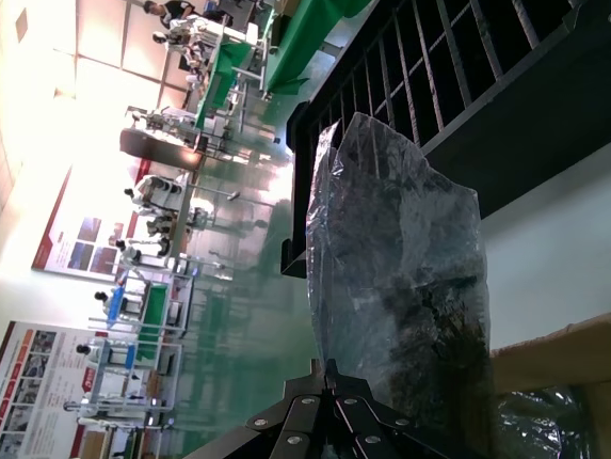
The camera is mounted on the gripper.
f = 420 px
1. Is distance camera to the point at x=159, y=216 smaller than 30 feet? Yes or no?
Yes
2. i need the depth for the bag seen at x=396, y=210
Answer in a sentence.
The distance between the lens and the bag seen at x=396, y=210 is 0.6 feet.
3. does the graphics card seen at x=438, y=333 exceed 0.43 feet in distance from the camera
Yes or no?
Yes
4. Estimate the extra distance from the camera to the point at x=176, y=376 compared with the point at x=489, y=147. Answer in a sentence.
Along the optical axis, the point at x=176, y=376 is offset behind the point at x=489, y=147 by 18.2 feet.
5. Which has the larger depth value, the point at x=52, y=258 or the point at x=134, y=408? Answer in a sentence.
Comparing how far the point at x=52, y=258 and the point at x=134, y=408 are from the camera, the farther is the point at x=52, y=258.
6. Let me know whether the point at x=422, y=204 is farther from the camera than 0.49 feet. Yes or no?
Yes
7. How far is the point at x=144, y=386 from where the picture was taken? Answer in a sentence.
From where the picture was taken, the point at x=144, y=386 is about 20.6 feet away.
